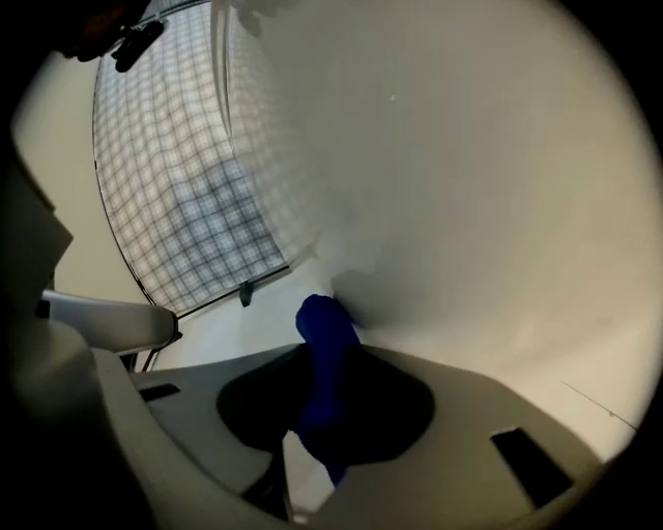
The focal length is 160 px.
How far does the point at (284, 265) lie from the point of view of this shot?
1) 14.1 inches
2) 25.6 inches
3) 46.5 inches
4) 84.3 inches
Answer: 2) 25.6 inches
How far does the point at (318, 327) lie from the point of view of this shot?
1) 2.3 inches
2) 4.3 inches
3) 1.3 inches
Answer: 2) 4.3 inches
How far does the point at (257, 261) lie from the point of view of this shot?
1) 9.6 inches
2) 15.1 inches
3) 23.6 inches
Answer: 3) 23.6 inches
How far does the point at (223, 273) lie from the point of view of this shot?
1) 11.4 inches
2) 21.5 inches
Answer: 2) 21.5 inches
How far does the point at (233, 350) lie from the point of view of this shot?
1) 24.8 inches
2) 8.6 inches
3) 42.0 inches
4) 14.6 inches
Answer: 4) 14.6 inches
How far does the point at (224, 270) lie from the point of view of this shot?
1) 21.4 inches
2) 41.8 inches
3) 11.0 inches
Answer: 1) 21.4 inches
